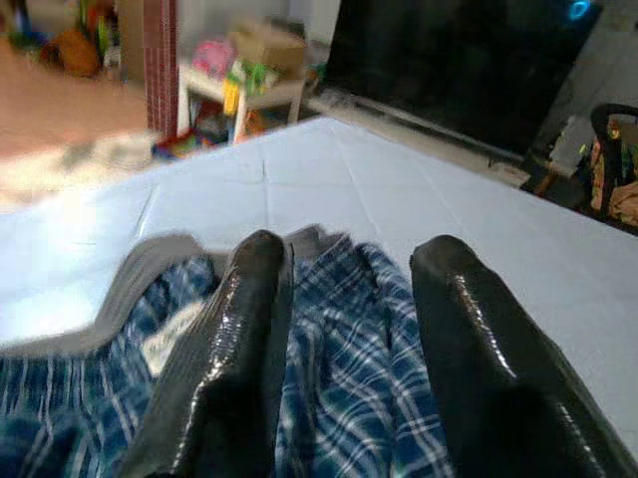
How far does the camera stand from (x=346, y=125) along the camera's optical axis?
0.68 m

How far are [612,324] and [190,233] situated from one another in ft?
1.28

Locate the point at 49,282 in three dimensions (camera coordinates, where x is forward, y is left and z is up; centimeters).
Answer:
(27.4, 18.0, -3.3)

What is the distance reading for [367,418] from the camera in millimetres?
187

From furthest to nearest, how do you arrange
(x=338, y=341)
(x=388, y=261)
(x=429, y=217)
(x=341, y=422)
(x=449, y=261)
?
1. (x=429, y=217)
2. (x=388, y=261)
3. (x=338, y=341)
4. (x=341, y=422)
5. (x=449, y=261)

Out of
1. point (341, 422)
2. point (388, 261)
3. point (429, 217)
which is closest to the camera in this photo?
point (341, 422)

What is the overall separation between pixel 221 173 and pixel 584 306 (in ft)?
1.29

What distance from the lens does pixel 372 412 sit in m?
0.19

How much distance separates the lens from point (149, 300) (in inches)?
9.49

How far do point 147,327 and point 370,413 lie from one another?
0.13m

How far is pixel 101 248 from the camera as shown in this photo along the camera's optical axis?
0.31m

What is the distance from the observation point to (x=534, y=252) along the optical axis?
1.493 feet

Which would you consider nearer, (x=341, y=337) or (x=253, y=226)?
(x=341, y=337)

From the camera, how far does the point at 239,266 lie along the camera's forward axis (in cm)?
7.8

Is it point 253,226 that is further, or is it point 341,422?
point 253,226

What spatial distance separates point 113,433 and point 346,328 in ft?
0.45

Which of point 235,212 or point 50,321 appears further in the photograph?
point 235,212

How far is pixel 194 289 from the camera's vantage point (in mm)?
243

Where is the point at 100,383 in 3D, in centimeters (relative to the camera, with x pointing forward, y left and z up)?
(20.7, 11.0, -7.6)

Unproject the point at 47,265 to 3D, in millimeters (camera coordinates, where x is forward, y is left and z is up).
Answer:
(287, 190, -22)

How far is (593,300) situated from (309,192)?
0.31 meters

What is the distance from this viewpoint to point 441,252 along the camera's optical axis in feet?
0.29
